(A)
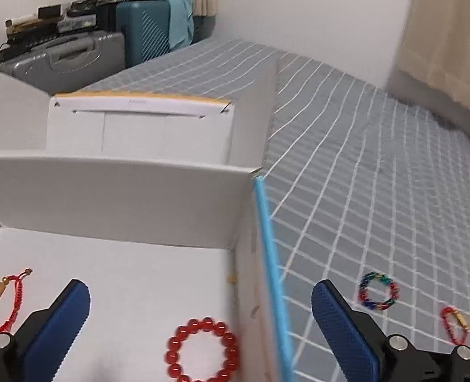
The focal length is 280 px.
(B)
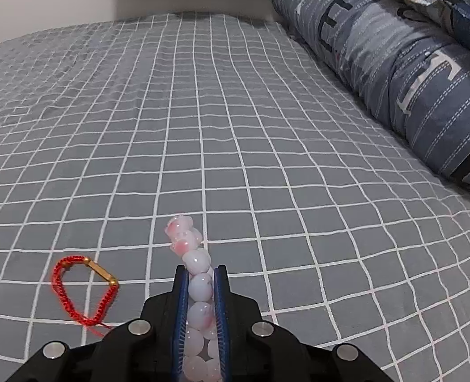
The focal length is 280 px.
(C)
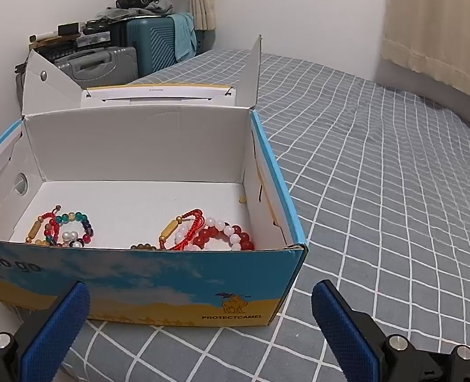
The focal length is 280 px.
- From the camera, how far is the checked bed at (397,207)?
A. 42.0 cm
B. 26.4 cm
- A
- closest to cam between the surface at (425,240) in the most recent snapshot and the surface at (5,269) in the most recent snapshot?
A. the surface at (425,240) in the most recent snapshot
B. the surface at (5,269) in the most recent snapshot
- B
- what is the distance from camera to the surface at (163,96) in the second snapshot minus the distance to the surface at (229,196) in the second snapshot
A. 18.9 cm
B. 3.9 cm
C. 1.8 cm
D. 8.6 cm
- A
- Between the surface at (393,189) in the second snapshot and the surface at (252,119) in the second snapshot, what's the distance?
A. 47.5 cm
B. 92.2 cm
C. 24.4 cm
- C
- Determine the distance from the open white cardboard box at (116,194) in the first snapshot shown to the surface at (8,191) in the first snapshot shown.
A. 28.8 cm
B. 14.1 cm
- B
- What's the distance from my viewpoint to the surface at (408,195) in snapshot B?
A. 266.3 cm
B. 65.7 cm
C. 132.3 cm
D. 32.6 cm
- D
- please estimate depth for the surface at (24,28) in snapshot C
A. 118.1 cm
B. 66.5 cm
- B
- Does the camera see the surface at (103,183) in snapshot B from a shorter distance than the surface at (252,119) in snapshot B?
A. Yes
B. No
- A
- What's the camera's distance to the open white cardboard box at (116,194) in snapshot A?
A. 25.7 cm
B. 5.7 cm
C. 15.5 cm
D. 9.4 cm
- A
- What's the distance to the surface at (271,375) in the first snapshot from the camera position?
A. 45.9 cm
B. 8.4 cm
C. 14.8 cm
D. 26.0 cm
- C
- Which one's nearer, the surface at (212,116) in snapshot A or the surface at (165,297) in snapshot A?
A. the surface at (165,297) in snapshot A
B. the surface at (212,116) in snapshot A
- A
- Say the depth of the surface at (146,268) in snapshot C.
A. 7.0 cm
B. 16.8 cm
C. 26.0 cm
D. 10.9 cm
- B
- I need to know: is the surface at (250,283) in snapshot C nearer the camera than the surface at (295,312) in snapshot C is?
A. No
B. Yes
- B
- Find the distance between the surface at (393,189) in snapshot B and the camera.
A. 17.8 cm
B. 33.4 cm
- B
